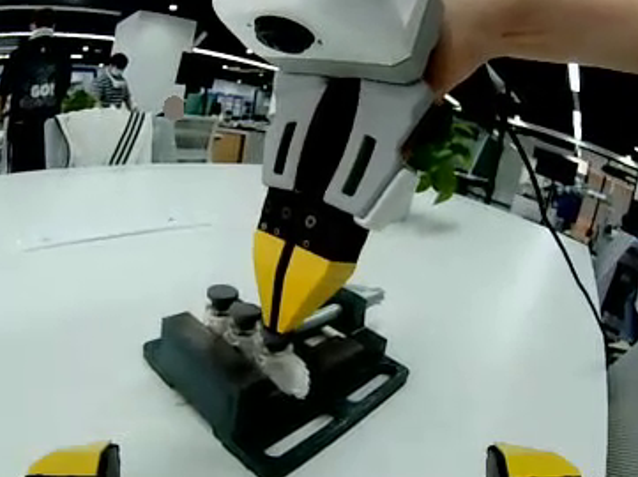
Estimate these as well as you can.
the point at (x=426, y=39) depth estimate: 5.0 in
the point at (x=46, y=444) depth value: 5.3 in
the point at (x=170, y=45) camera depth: 185.1 in
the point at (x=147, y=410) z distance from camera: 7.3 in
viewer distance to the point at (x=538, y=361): 13.2 in
